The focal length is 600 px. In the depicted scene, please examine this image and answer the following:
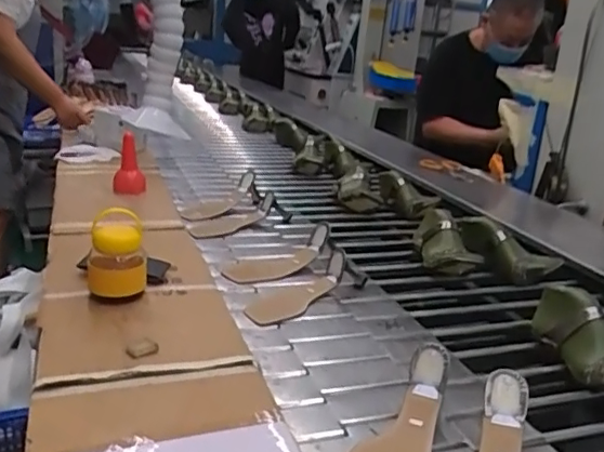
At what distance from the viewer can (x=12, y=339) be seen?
92.1 centimetres

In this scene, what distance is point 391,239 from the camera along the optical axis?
4.459ft

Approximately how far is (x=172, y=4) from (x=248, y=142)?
97.7 centimetres

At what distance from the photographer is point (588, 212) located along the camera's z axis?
159.8 centimetres

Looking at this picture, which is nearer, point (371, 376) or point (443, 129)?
point (371, 376)

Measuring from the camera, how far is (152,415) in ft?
2.04

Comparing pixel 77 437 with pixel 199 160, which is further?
pixel 199 160

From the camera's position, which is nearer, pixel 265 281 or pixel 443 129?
pixel 265 281

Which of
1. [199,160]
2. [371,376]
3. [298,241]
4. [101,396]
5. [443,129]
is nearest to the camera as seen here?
[101,396]

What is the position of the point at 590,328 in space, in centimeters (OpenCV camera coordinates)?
(40.3, 14.3, 84.3)

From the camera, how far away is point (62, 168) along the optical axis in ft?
4.89

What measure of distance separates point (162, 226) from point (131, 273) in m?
0.31

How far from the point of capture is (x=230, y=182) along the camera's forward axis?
1661 mm

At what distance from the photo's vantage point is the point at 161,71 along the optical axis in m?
1.44

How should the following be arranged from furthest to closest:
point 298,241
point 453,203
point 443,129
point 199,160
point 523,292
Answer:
point 443,129 → point 199,160 → point 453,203 → point 298,241 → point 523,292

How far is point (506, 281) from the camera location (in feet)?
3.66

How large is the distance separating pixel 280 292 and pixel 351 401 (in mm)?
317

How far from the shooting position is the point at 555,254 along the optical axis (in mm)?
1131

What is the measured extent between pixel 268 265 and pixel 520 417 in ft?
1.86

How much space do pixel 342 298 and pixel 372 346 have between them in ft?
0.49

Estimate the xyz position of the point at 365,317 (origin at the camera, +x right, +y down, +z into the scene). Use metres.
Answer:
(0.099, 0.143, 0.945)

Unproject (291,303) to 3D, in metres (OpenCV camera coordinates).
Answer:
(-0.017, 0.126, 0.982)

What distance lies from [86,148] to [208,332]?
102.5 centimetres
